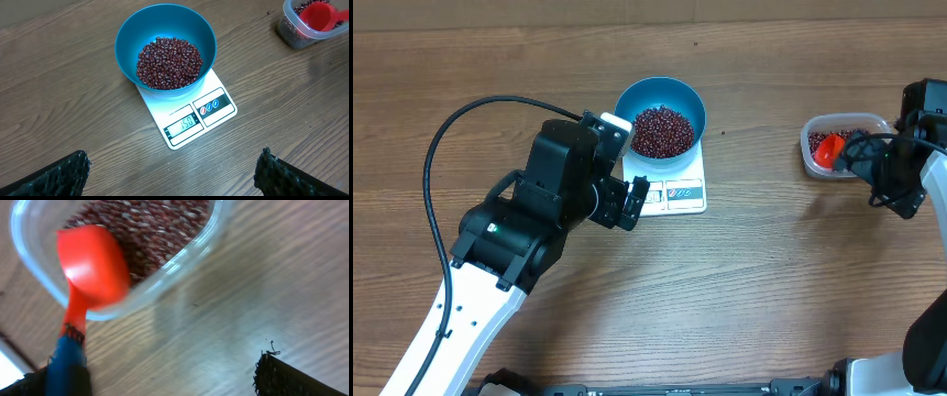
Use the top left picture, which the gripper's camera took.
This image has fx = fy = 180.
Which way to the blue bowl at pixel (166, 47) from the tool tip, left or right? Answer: left
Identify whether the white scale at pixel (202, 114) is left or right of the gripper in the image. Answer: right
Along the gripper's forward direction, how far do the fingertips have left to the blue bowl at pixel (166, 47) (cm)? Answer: 28.2 centimeters
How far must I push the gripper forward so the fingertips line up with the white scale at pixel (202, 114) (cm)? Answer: 22.2 centimeters
